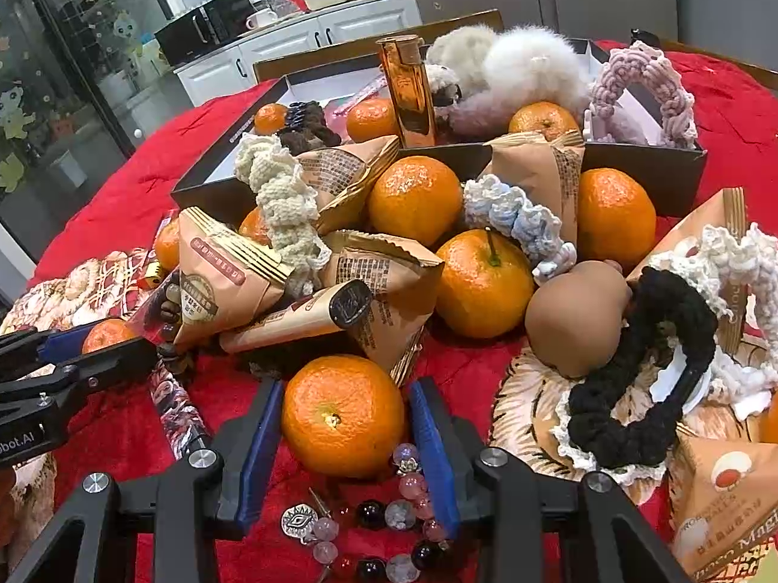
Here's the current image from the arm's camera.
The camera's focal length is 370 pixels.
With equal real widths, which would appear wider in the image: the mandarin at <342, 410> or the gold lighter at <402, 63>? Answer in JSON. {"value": "the mandarin"}
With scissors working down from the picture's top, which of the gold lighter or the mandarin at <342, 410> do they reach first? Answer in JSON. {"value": "the gold lighter"}
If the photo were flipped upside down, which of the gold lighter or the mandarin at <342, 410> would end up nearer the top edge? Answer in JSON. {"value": "the mandarin"}
